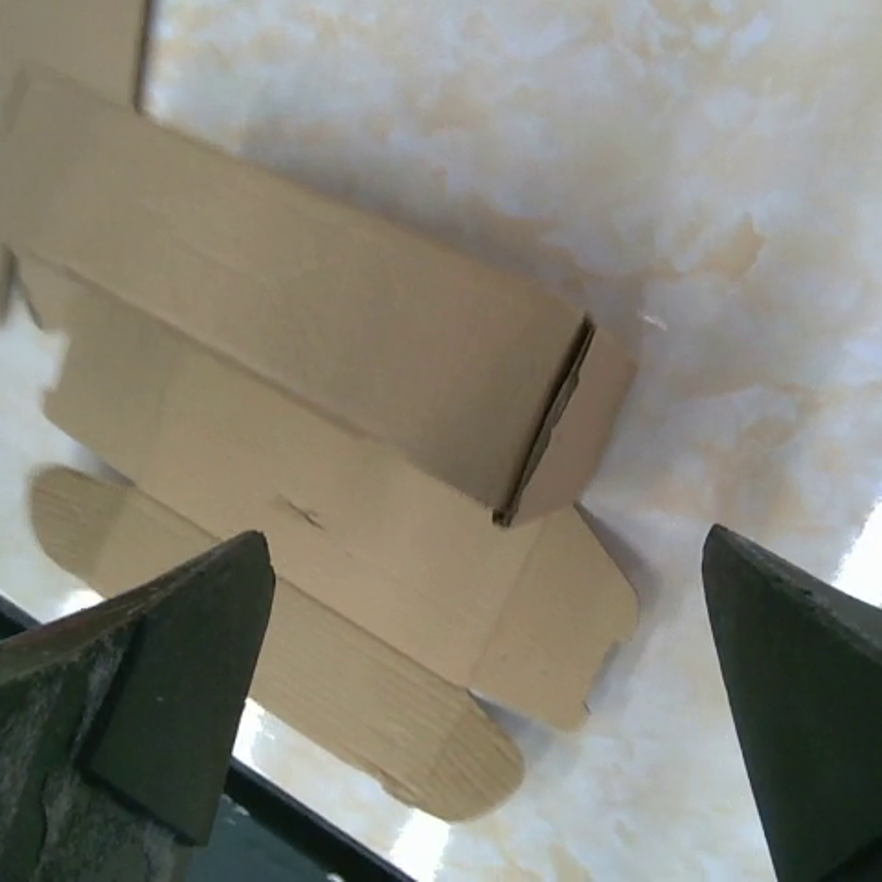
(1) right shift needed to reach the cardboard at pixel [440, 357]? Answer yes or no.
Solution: No.
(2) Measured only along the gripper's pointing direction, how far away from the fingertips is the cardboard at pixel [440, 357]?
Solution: About 4.3 centimeters.
